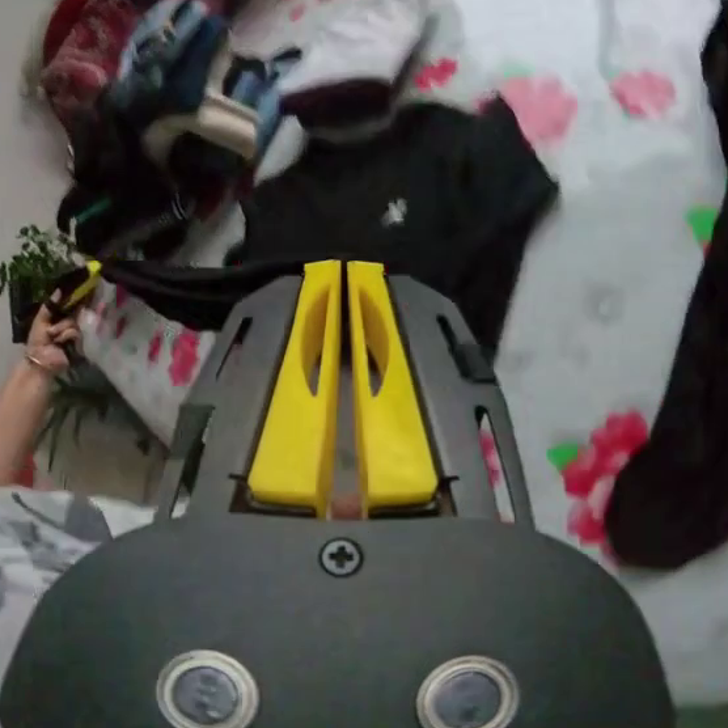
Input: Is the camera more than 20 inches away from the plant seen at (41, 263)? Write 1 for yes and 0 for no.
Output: 1
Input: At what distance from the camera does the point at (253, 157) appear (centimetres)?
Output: 65.4 centimetres.
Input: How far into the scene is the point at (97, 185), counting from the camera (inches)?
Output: 25.4 inches.
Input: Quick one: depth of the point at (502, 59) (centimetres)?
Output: 39.3 centimetres.
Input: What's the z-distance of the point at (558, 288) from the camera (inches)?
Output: 13.3 inches.
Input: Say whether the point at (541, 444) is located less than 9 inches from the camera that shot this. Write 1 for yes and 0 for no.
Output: 0
